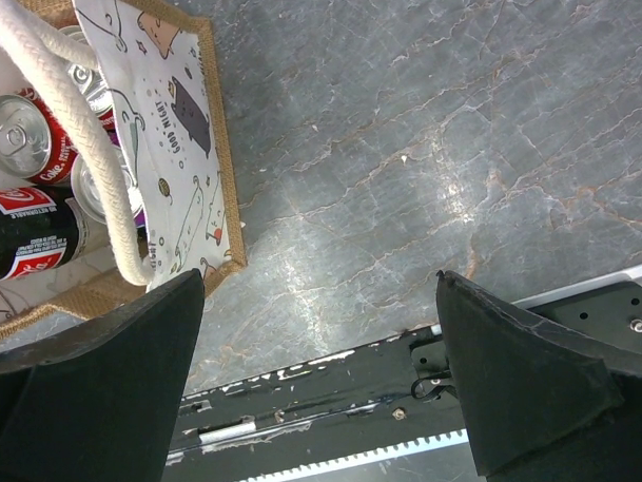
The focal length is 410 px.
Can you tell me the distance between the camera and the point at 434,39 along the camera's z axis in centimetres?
31.6

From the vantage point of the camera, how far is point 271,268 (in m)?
0.388

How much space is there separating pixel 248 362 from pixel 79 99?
336 mm

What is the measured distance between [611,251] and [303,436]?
0.337 metres

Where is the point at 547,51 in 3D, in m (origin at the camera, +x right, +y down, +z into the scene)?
(0.171, -0.143, 0.305)

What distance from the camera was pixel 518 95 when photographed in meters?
0.316

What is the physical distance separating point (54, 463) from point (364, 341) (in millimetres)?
338

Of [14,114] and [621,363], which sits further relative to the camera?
[14,114]

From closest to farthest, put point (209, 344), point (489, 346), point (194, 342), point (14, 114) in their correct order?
point (489, 346) < point (194, 342) < point (14, 114) < point (209, 344)

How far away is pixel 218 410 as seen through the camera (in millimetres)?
441

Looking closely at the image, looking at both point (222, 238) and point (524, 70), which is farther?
point (222, 238)

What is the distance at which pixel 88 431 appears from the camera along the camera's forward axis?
0.077 meters

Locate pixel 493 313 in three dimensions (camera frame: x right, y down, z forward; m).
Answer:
(0.043, 0.018, 0.102)

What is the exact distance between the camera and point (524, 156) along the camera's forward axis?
0.327 meters

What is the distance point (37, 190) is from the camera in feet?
0.890

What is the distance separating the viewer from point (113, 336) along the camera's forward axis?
0.087 meters

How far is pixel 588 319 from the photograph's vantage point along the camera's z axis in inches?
13.46

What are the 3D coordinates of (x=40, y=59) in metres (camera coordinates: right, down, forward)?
(-0.085, -0.055, 0.124)

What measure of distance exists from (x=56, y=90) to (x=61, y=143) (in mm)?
171

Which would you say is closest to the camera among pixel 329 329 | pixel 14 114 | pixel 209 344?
pixel 14 114

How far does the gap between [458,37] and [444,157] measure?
9.1 centimetres

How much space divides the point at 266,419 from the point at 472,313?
0.374 metres

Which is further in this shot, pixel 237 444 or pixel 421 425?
pixel 237 444
